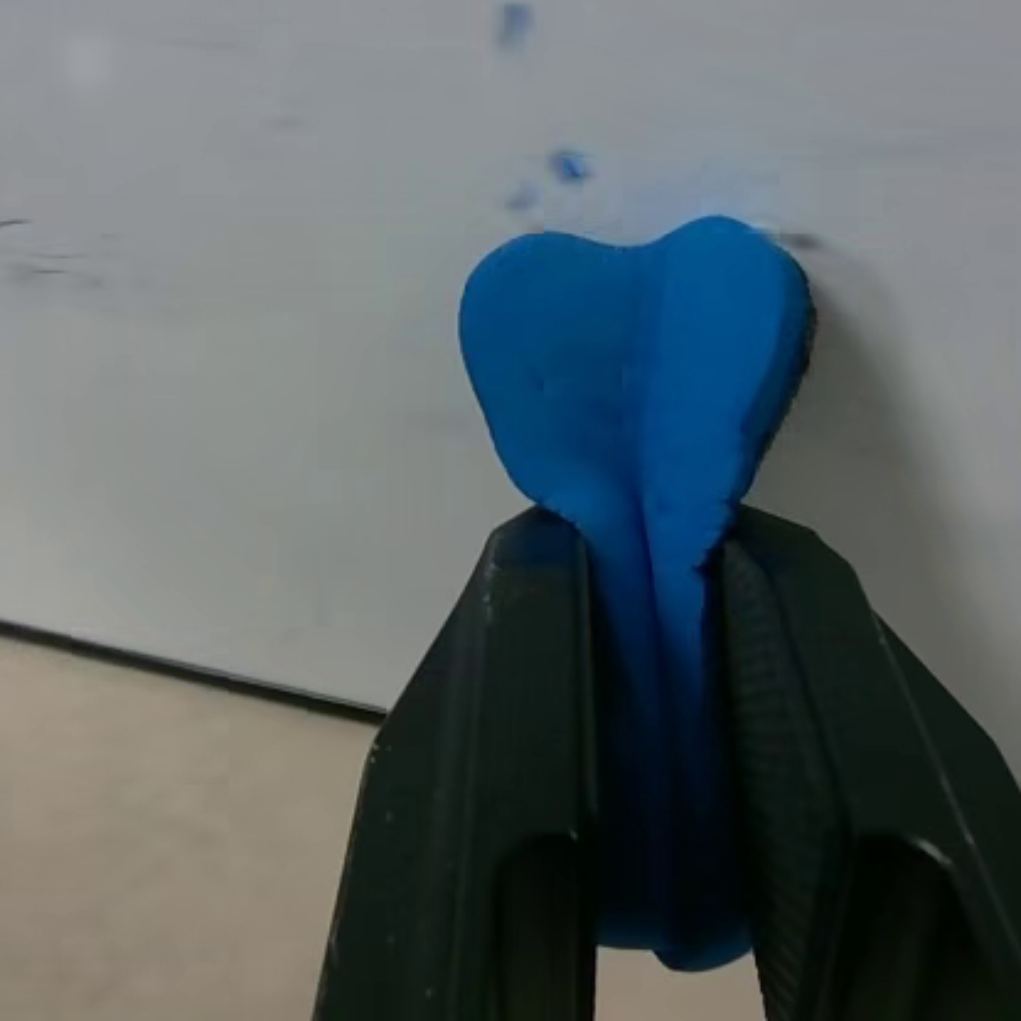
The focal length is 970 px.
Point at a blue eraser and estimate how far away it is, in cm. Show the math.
Location: (633, 370)
Opposite edges: (629, 250), (698, 967)
Span in the image = sqrt((698 - 629)^2 + (967 - 250)^2) = 720 px
Actual span ≈ 6.3 cm
Distance from the camera = focal length * actual span / span in the image = 970 * 6.3 / 720 = 8.5 cm
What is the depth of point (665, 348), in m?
0.093
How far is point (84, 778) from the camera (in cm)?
16.6
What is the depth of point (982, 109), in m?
0.088
